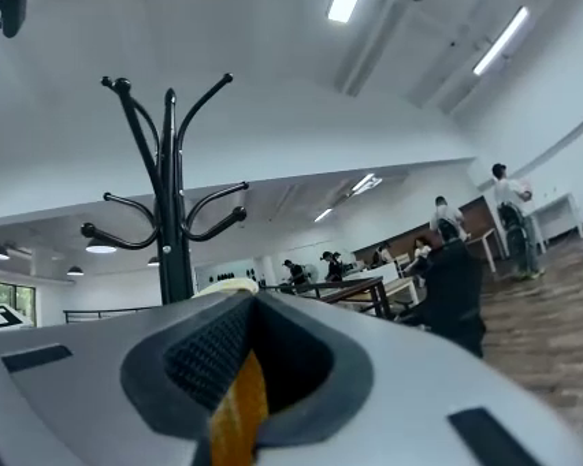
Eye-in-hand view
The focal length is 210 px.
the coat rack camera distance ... 0.31 metres
